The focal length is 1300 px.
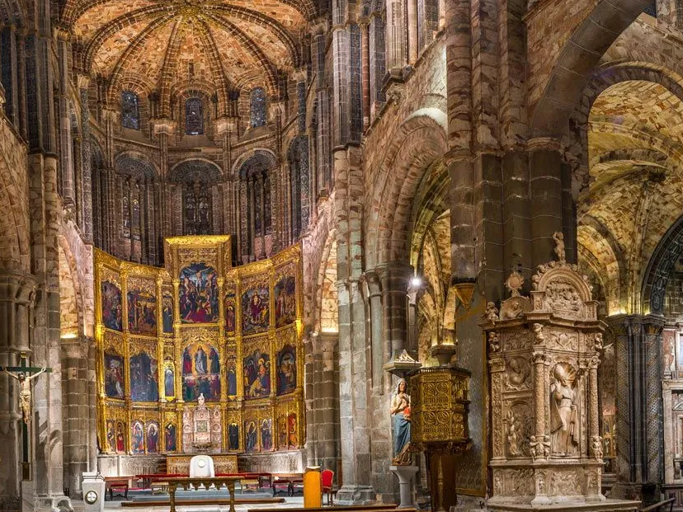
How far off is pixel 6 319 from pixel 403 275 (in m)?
8.29

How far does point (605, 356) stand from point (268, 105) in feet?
55.0

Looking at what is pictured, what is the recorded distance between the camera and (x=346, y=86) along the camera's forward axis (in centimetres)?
3117

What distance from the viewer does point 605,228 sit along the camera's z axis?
1267 inches

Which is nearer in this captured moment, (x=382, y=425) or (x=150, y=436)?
(x=382, y=425)

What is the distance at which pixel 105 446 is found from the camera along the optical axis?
39.8m

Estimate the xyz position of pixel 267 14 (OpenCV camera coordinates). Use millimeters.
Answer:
(-2210, -7284, 39065)

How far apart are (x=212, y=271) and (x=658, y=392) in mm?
16729

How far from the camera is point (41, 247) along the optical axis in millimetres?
28783

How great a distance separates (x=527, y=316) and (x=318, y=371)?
1682 cm

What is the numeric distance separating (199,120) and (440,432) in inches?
1103

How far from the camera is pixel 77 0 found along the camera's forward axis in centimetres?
3399

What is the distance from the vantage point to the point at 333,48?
104 feet

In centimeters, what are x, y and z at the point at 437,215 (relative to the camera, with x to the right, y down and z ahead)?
(202, -86, 2798)

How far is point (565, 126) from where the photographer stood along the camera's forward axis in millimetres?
19165

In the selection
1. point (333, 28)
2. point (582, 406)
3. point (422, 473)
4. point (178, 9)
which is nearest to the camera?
point (582, 406)

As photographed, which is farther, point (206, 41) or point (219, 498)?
point (206, 41)

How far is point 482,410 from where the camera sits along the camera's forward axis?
1871 centimetres

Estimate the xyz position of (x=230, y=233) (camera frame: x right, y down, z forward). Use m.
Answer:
(-3.75, -0.75, 44.04)

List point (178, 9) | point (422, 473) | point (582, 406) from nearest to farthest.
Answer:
point (582, 406) < point (422, 473) < point (178, 9)

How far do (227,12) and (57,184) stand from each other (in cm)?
1127

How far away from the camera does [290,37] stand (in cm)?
4001

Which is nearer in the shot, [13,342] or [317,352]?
[13,342]
